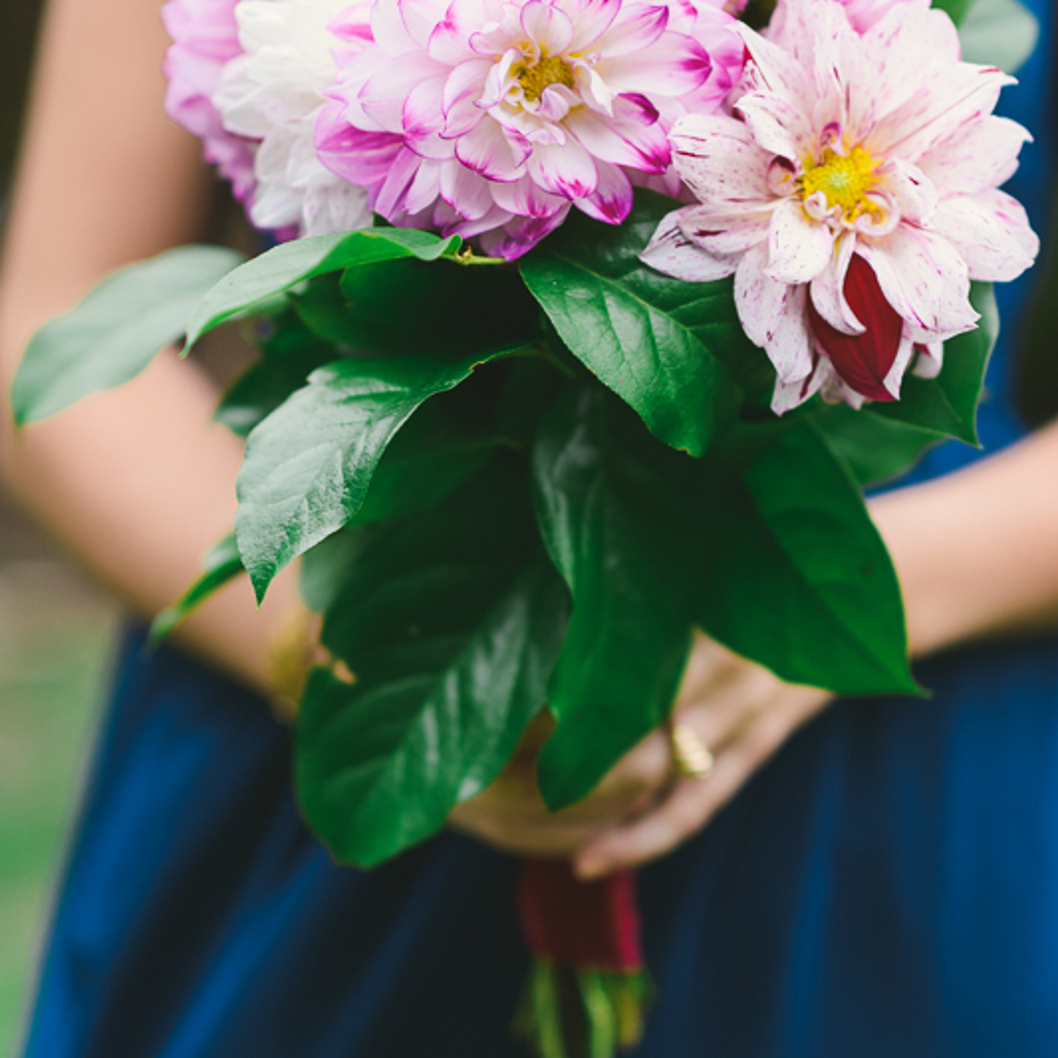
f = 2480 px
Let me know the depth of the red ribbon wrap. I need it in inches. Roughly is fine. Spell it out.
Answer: Thirty-five inches
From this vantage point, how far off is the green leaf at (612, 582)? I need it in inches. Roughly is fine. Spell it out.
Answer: Thirty inches
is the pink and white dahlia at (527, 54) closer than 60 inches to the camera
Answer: Yep
